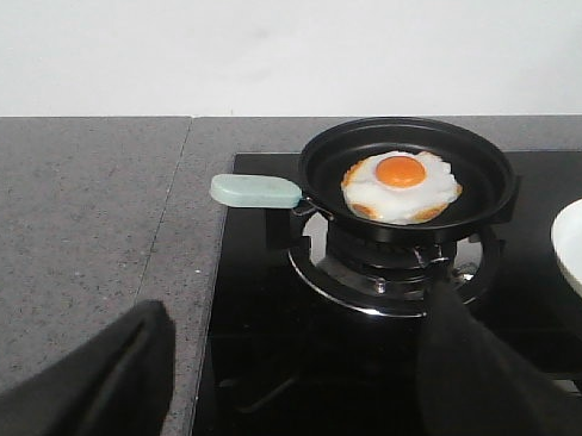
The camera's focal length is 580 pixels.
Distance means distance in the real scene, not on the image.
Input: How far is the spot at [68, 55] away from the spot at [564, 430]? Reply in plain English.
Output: The spot at [564, 430] lies at a distance from the spot at [68, 55] of about 70.2 centimetres.
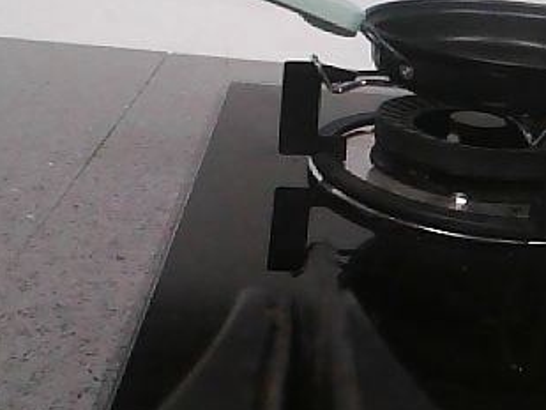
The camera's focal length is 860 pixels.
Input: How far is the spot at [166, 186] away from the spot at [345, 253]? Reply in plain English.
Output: The spot at [345, 253] lies at a distance from the spot at [166, 186] of about 11.4 centimetres.
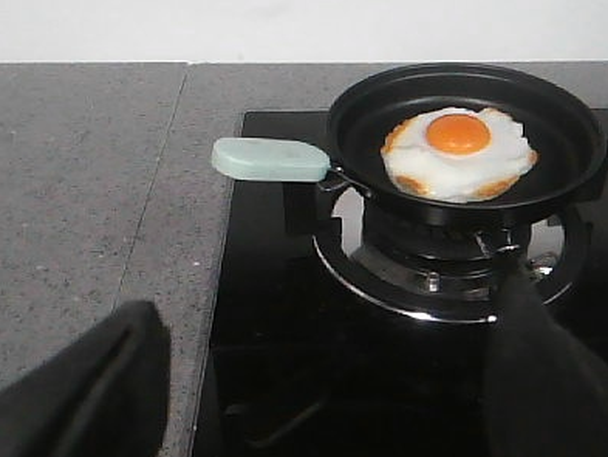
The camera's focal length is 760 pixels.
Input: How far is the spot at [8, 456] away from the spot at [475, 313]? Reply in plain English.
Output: The spot at [475, 313] lies at a distance from the spot at [8, 456] of about 38.1 centimetres.
